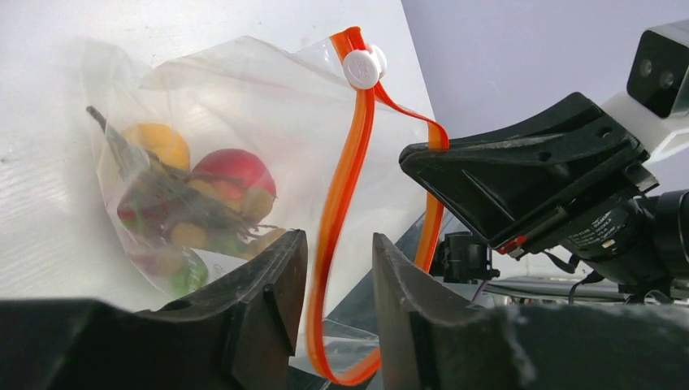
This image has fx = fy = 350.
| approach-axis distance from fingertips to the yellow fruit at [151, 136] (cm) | 16.0 |
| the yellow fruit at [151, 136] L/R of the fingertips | left |
